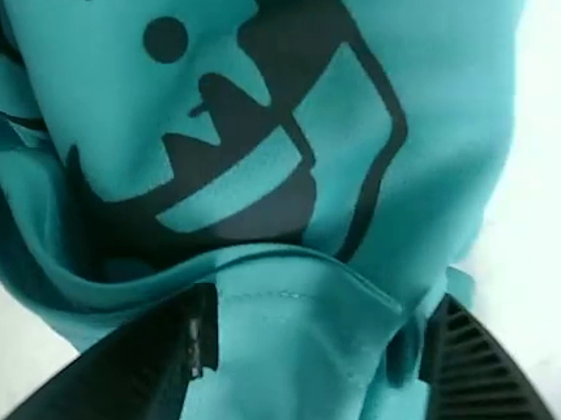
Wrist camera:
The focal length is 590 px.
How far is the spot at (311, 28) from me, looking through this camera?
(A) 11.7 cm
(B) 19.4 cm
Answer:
(A)
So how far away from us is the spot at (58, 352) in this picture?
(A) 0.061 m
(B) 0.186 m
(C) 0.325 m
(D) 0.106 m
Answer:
(B)
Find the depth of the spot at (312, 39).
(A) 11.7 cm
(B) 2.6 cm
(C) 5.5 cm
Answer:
(A)
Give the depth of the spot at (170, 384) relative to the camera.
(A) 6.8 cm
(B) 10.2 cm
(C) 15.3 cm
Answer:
(B)
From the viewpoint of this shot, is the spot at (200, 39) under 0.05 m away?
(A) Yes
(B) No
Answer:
(B)
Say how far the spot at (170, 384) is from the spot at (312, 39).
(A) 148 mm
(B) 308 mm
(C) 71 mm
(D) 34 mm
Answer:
(C)
